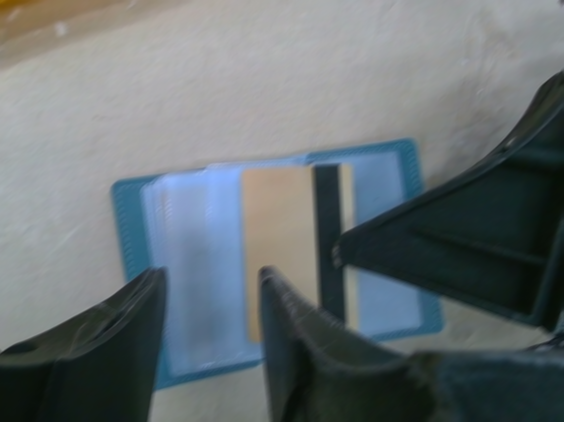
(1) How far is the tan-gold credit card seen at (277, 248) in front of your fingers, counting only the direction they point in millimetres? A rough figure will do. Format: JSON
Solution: {"answer_mm": 33}
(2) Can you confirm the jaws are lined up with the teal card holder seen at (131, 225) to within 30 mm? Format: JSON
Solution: {"answer": false}
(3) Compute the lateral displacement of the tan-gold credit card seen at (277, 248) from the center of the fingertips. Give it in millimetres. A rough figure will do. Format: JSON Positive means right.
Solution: {"right_mm": 31}
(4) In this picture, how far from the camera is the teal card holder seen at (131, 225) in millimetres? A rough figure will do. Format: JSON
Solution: {"answer_mm": 189}
